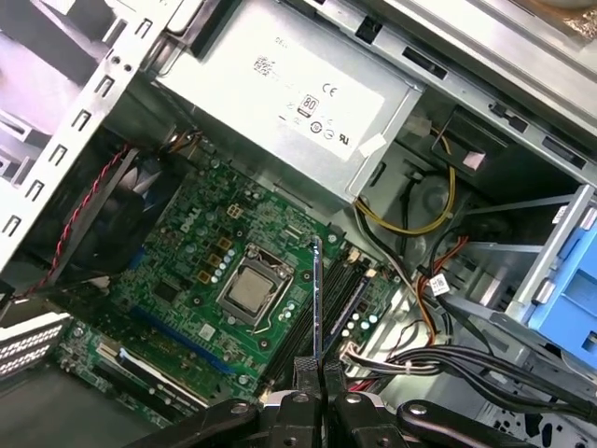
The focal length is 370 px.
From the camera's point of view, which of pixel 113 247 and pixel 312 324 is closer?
pixel 113 247

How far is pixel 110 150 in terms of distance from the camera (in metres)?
0.212

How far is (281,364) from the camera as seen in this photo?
0.341m

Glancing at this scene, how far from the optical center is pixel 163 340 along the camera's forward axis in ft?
1.050

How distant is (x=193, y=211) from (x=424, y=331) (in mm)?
254

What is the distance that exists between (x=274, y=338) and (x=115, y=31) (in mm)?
313

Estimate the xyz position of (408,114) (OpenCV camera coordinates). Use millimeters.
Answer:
(64, -65, 212)

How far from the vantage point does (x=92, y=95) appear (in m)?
0.195

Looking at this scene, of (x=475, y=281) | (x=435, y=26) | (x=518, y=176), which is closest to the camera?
(x=435, y=26)

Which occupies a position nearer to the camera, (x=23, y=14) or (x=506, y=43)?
(x=506, y=43)

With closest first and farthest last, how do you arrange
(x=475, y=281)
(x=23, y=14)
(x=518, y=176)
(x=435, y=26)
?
1. (x=435, y=26)
2. (x=518, y=176)
3. (x=23, y=14)
4. (x=475, y=281)

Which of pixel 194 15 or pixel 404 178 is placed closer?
pixel 194 15

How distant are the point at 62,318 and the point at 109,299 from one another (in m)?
0.041

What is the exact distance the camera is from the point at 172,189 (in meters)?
0.295

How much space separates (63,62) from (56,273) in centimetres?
22.9

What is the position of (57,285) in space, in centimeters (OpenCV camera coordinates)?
(-13.9, 3.3, 21.3)

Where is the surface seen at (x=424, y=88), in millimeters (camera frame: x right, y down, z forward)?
(73, -80, 211)

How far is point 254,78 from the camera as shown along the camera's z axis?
211 mm

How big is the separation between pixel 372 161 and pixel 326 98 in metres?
0.045

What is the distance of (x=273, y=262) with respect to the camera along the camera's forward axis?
0.347 m

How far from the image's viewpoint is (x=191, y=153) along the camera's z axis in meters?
0.326

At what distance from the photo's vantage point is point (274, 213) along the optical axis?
1.150 feet

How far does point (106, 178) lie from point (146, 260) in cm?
15.7
